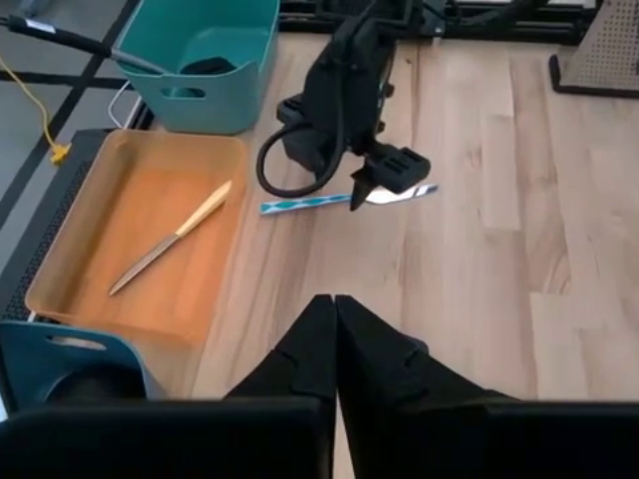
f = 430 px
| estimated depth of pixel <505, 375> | 442 mm |
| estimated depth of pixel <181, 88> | 552 mm |
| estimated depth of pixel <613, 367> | 444 mm |
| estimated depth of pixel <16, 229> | 1564 mm |
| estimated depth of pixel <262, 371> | 67 mm |
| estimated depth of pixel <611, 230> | 523 mm |
